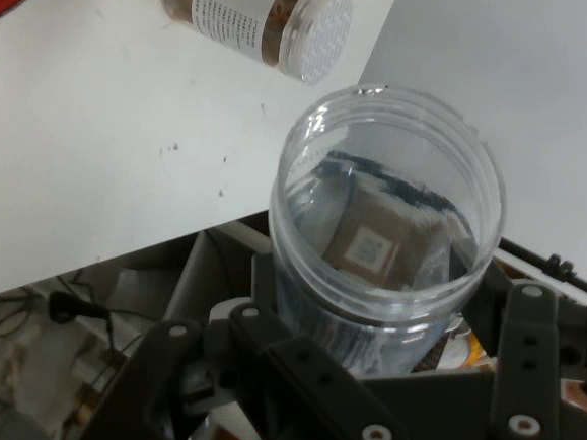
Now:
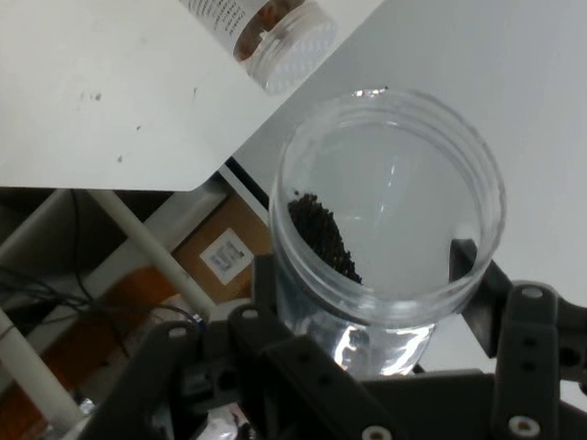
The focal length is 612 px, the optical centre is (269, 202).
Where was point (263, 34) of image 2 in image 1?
[283, 33]
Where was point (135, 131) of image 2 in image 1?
[223, 163]
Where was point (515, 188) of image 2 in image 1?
out of view
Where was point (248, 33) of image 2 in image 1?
[269, 38]
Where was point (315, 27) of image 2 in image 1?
[325, 5]
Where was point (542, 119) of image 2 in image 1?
out of view
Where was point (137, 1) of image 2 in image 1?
[171, 51]
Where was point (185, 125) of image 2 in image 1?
[267, 140]
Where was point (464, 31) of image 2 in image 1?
out of view
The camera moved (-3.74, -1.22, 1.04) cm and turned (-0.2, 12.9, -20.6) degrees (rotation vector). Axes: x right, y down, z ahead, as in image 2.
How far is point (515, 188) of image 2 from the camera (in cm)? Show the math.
Same point in image 1: out of view, so can't triangulate
Estimated depth ≈ 102.8 cm
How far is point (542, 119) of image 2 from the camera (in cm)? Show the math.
Same point in image 1: out of view, so can't triangulate
Estimated depth ≈ 99.7 cm
